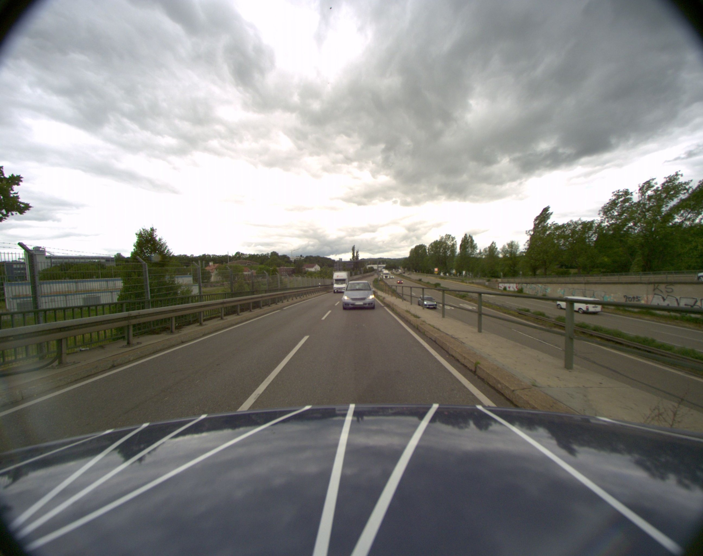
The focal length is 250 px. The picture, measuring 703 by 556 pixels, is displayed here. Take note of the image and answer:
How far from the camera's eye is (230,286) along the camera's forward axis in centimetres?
1221

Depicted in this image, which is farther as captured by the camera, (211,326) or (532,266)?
(532,266)

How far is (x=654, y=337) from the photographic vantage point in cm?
2102

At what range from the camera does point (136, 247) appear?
10.2m

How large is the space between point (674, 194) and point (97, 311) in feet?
208

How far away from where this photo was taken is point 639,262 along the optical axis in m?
39.5

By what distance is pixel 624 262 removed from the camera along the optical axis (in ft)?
159

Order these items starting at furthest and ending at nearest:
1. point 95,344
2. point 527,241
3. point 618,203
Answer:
1. point 527,241
2. point 618,203
3. point 95,344

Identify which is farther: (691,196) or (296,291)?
(691,196)

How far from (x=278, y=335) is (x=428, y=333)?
4.62 metres

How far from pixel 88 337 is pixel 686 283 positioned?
148ft

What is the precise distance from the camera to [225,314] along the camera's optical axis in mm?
10991

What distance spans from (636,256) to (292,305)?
55180 mm

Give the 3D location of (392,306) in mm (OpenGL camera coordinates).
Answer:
(2203, -1429, -13802)

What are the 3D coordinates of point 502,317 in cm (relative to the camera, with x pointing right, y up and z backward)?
(1780, -441, -2940)

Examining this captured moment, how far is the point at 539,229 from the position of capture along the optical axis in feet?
191

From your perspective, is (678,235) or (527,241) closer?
(678,235)

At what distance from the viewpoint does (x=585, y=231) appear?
152ft

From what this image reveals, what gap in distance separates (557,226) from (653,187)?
538 inches

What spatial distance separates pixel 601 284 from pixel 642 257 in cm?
2153

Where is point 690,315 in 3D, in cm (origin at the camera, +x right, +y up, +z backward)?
(3478, -357, -2544)

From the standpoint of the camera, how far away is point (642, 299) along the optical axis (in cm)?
2975

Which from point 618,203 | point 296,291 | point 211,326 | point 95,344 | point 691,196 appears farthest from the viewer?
point 618,203
